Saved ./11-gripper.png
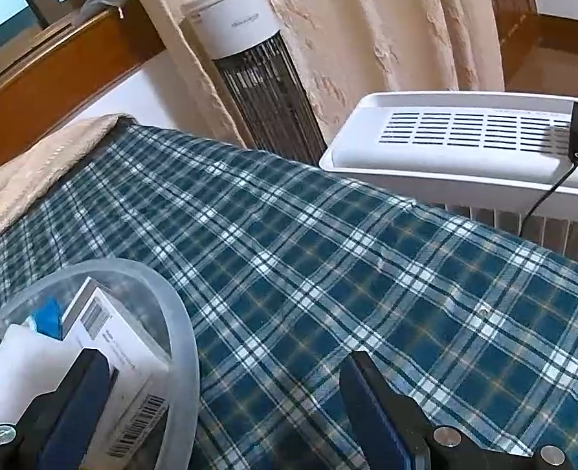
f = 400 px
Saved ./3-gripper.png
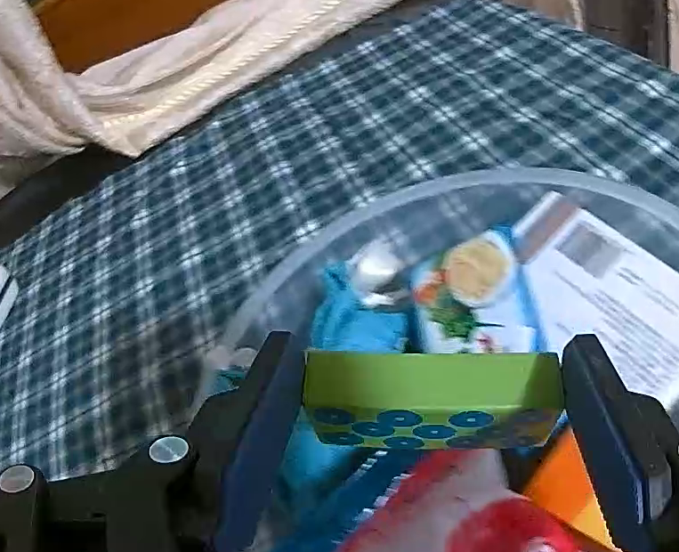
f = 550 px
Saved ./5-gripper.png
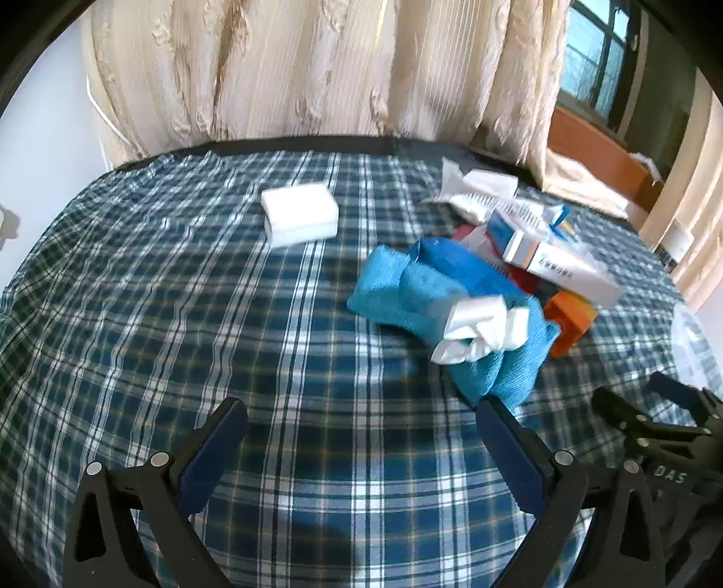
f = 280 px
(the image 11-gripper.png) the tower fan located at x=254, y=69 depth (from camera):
55.7 centimeters
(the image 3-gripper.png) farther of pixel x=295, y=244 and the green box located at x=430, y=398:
pixel x=295, y=244
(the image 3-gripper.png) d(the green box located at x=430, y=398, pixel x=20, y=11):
46.4 centimeters
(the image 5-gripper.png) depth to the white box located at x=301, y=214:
17.9 centimeters
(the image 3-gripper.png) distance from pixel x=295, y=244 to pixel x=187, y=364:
9.3 centimeters
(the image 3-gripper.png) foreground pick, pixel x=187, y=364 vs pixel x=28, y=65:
pixel x=187, y=364
